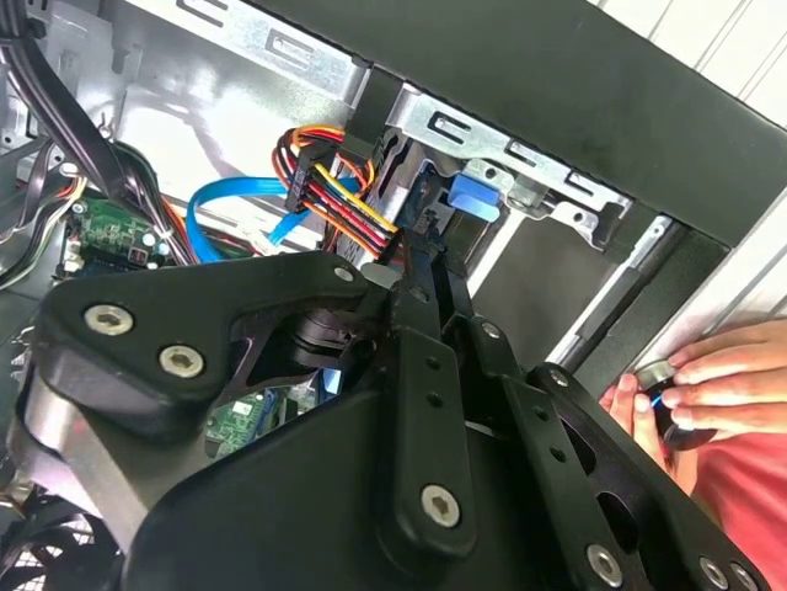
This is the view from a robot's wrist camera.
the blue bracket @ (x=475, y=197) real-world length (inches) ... 0.7
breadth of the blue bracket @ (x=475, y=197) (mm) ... 11
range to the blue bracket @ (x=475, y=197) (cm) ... 15.5
